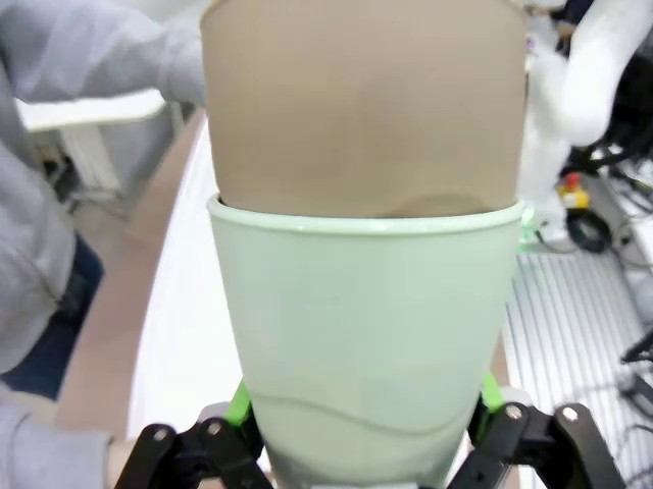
the surface at (x=613, y=313) depth value (mm)	654
the surface at (x=234, y=144) depth value (mm)	68
the surface at (x=237, y=292) depth value (mm)	80
